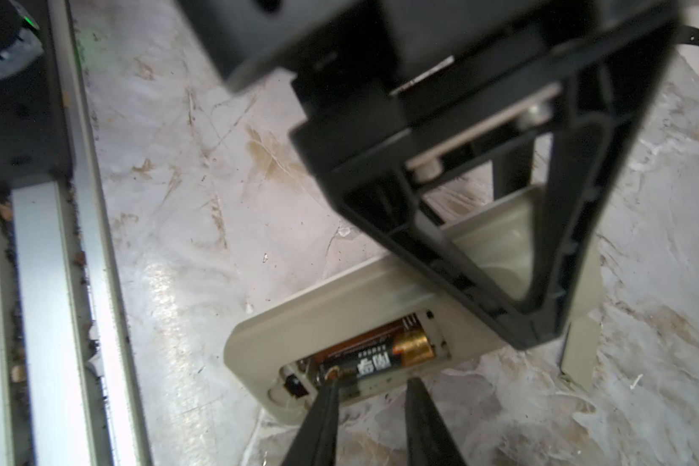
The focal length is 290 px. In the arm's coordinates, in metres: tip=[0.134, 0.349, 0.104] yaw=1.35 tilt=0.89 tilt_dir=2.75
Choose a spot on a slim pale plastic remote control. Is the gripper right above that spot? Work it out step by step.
Slim pale plastic remote control: pixel (324, 327)
Spot straight below the gripper: (363, 390)
Offset right in the image ≈ -0.017 m
Offset up in the image ≈ 0.019 m
Image right, in the arm's axes = (cos(yaw), sin(yaw)) = (cos(1.35), sin(1.35)) = (0.219, 0.976)
Image up, in the arm's axes = (-sin(yaw), cos(yaw)) = (-0.976, 0.219)
Move = offset right * image right + offset up * image up = -0.017 * (0.219, 0.976) + 0.019 * (-0.976, 0.219) = (-0.022, -0.012) m
New position = tip + move = (0.134, 0.349) + (-0.022, -0.012) = (0.112, 0.337) m
Distance to move = sqrt((-0.022)^2 + (-0.012)^2) = 0.025 m
Lined up (within 0.02 m)? 0.025 >= 0.02, so no
